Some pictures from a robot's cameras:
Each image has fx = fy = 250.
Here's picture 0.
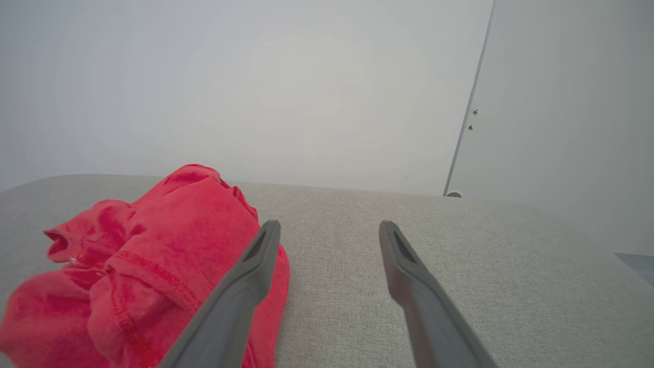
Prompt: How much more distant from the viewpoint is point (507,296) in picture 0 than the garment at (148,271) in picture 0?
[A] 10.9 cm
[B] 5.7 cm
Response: A

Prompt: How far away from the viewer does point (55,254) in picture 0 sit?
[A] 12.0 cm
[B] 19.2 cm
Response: B

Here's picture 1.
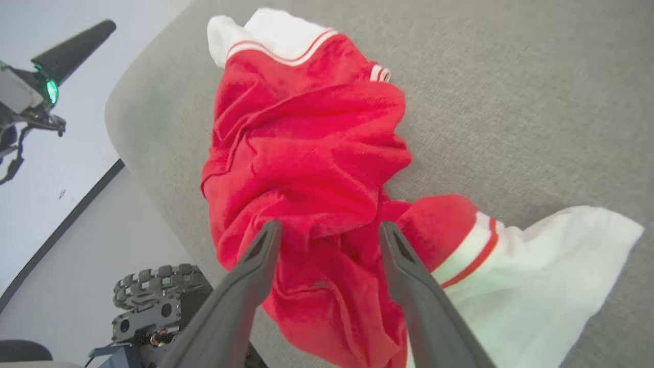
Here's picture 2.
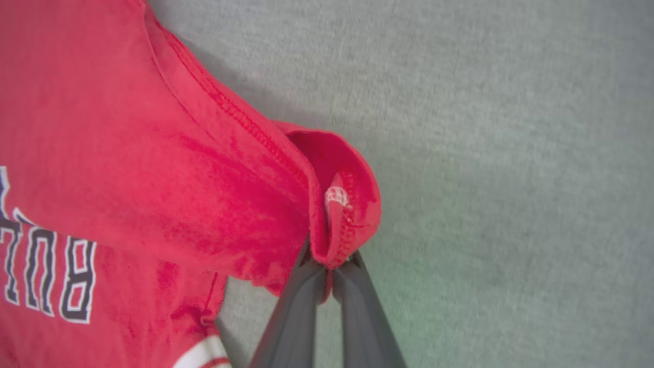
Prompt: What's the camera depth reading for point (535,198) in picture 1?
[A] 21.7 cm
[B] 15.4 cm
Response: B

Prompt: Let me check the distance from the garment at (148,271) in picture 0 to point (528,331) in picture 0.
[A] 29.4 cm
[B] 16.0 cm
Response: A

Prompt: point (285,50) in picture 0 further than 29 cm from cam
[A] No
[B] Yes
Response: B

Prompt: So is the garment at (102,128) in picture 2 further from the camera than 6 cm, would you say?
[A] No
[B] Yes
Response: B

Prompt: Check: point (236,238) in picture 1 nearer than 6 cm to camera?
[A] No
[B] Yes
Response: A

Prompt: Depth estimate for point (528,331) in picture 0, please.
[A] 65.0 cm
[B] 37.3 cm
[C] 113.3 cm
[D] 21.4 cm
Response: D

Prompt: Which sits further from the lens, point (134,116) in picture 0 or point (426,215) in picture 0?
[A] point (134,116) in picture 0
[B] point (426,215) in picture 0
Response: A

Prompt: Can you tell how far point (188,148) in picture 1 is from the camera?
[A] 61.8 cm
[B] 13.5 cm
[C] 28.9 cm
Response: C

